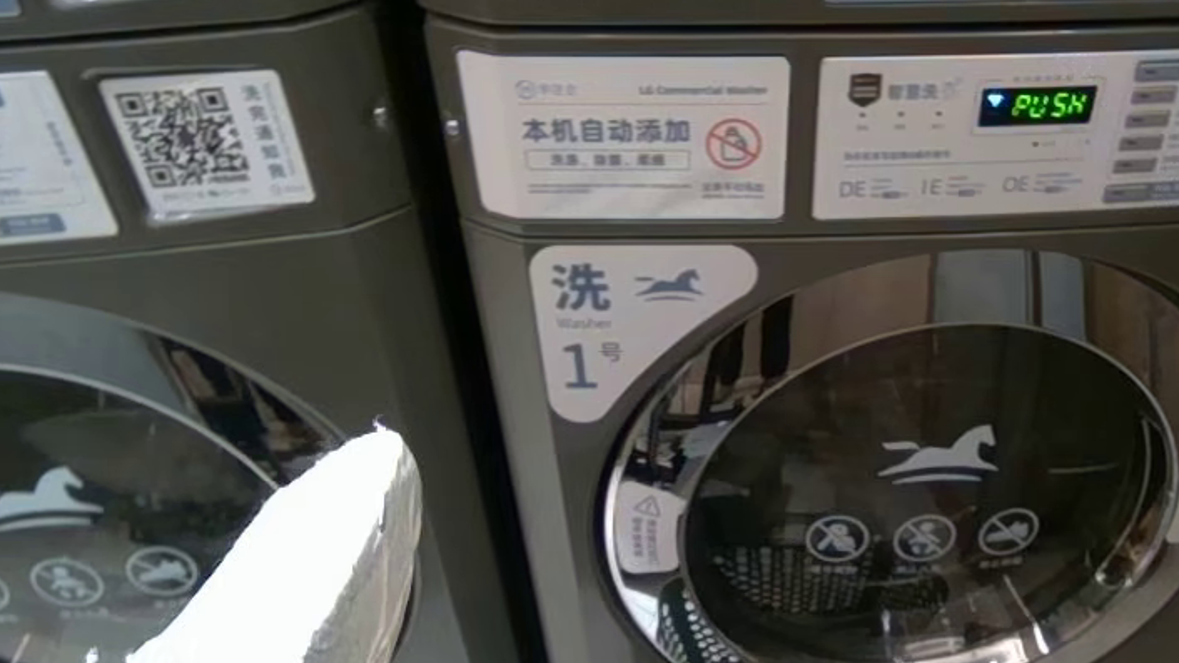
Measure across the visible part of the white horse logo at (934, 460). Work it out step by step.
True size ≈ 8.5 cm
Edge pixels: (877, 472), (980, 452)
Size in the image = sqrt((980 - 877)^2 + (472 - 452)^2) = 105 px
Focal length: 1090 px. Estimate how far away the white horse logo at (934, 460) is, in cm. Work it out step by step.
Depth = focal length * true size / size in the image = 1090 * 8.5 / 105 = 88.2 cm
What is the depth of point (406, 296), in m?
0.766
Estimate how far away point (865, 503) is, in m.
0.904
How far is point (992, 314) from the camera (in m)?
0.772
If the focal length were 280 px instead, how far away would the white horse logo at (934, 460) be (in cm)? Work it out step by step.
Depth = focal length * true size / size in the image = 280 * 8.5 / 105 = 22.7 cm
